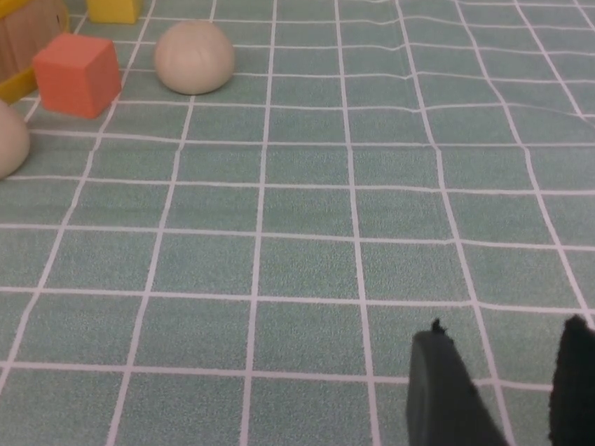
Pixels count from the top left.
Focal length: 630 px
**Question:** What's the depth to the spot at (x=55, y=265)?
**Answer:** 31.3 centimetres

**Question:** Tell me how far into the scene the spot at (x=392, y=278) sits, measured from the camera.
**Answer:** 30.4 centimetres

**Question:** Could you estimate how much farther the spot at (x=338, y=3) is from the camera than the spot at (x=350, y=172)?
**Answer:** 15.0 centimetres

